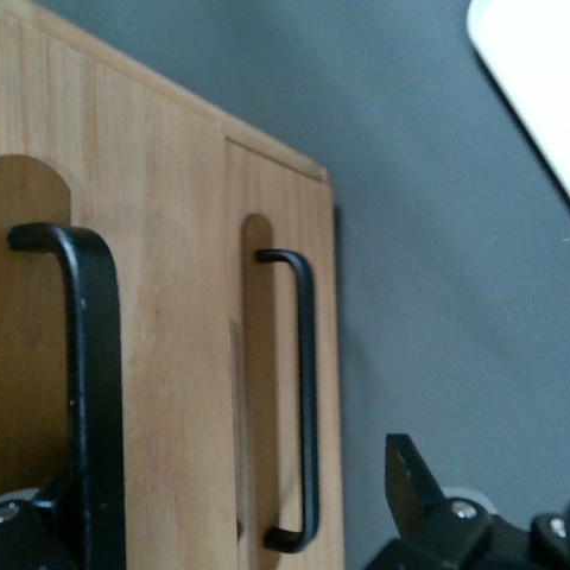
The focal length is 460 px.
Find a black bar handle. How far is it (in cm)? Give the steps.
Pixel: (81, 249)
Endpoints: (54, 224), (125, 535)
Apparent span = √((125 - 54)² + (535 - 224)²) = 319 px
Physical span ≈ 8.8 cm
Depth = focal length × physical span / apparent span = 460 × 8.8 / 319 = 12.7 cm
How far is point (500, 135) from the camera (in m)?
0.313
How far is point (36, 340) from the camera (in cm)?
14.9
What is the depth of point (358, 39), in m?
0.363
